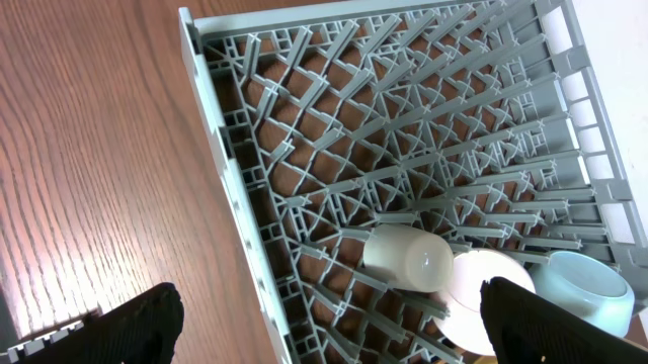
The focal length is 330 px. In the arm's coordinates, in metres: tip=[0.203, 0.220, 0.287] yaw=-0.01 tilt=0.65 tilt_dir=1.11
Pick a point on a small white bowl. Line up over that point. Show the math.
Small white bowl: pixel (482, 264)
Where the gripper would land: (245, 243)
Error right in the picture ~ 0.254 m
Error up in the picture ~ -0.022 m
Picture right, in the arm's axes = (cos(yaw), sin(yaw)) = (cos(-0.01), sin(-0.01)) = (1.000, -0.010)
Picture up, in the arm's axes = (-sin(yaw), cos(yaw)) = (0.010, 1.000)
Move = error right * picture right + error up * picture up = 0.254 * (1.000, -0.010) + (-0.022) * (0.010, 1.000) = (0.254, -0.025) m
Target = tip + move = (0.203, 0.220) + (0.254, -0.025) = (0.457, 0.195) m
Distance to move = sqrt(0.254**2 + (-0.025)**2) = 0.255 m
Lined up before the move (within 0.02 m)? 0.255 >= 0.02, so no
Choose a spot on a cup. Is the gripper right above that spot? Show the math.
Cup: pixel (408, 253)
Where the gripper would land: (245, 243)
Error right in the picture ~ 0.153 m
Error up in the picture ~ -0.007 m
Picture right, in the arm's axes = (cos(yaw), sin(yaw)) = (cos(-0.01), sin(-0.01)) = (1.000, -0.010)
Picture up, in the arm's axes = (-sin(yaw), cos(yaw)) = (0.010, 1.000)
Move = error right * picture right + error up * picture up = 0.153 * (1.000, -0.010) + (-0.007) * (0.010, 1.000) = (0.153, -0.009) m
Target = tip + move = (0.203, 0.220) + (0.153, -0.009) = (0.356, 0.211) m
Distance to move = sqrt(0.153**2 + (-0.009)**2) = 0.153 m
Lined up (within 0.02 m)? 0.153 >= 0.02, so no
